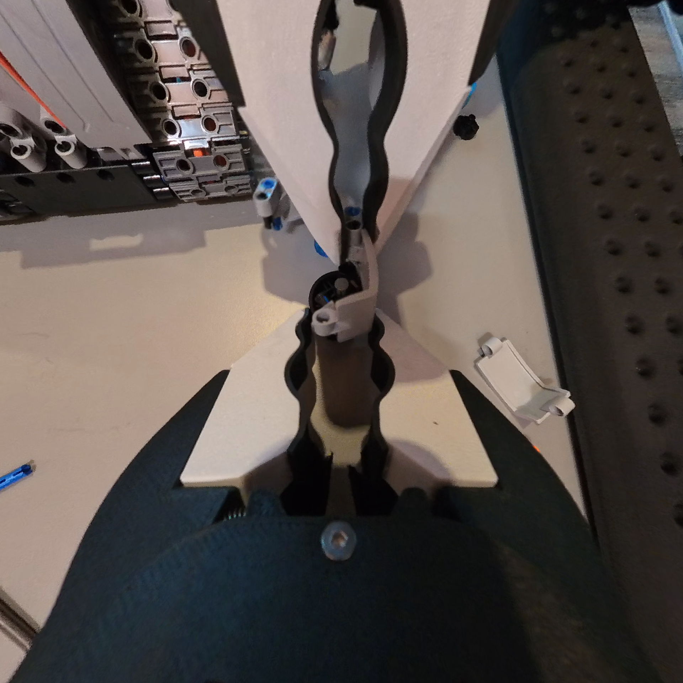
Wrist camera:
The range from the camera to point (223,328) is 15.0 cm.
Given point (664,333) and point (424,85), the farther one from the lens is point (664,333).
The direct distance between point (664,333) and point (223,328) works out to 22.6 cm.
